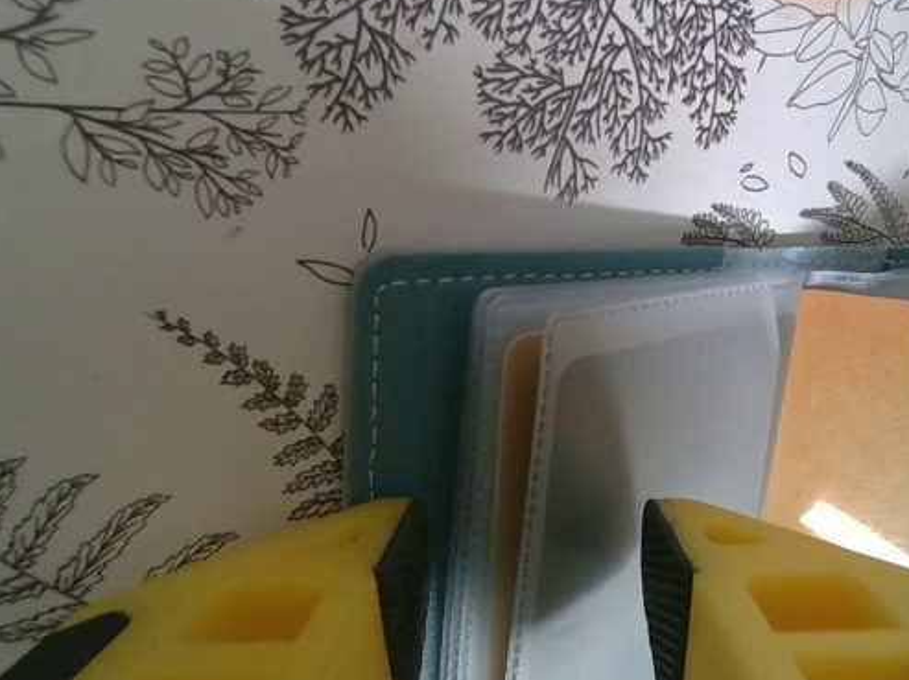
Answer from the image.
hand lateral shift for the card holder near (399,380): left by 1.8 cm
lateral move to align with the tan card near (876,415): right by 5.6 cm
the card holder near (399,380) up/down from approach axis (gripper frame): up by 1.9 cm
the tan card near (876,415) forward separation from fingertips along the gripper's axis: 2.6 cm
